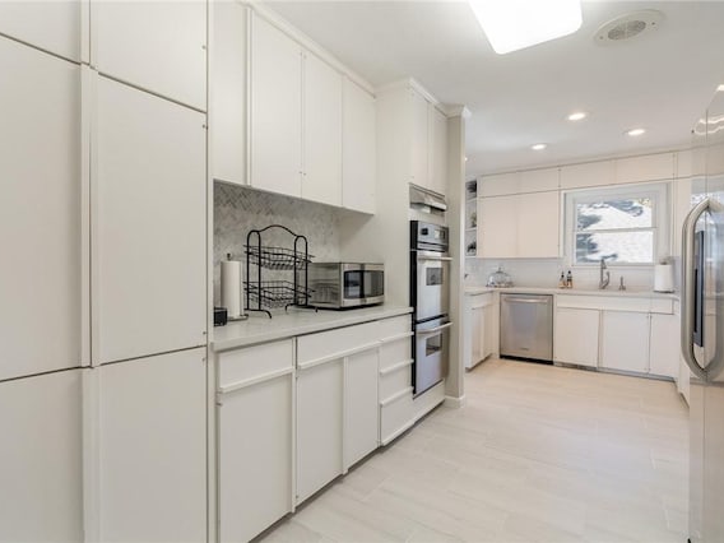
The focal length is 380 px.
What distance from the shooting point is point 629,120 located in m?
3.41

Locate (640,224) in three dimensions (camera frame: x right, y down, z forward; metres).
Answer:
(3.33, -0.56, 4.62)

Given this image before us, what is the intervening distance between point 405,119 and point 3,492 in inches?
107

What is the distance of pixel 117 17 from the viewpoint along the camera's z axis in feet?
3.68

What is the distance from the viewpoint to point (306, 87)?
2.21 meters

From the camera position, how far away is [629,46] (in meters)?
2.27

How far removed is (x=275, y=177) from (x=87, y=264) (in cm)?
112

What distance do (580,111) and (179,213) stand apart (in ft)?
10.9

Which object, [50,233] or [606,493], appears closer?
[50,233]

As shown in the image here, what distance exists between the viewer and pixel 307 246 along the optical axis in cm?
273

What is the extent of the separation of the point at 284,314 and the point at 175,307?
0.96m

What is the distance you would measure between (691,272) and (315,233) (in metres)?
2.09

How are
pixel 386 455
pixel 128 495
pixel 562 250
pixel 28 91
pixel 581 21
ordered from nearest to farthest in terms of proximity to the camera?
pixel 28 91 → pixel 128 495 → pixel 581 21 → pixel 386 455 → pixel 562 250

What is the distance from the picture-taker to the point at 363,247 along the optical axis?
2.90m

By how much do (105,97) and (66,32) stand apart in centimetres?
17

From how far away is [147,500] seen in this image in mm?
1211

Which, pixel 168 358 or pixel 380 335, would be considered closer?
pixel 168 358

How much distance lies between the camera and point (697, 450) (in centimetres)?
148

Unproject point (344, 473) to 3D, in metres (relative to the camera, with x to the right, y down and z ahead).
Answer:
(-0.10, 1.12, 2.09)

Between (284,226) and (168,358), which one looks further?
(284,226)

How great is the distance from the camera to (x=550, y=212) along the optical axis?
4810 millimetres

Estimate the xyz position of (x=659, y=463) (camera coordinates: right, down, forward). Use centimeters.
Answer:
(182, 117, 236)

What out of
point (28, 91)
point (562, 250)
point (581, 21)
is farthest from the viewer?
point (562, 250)
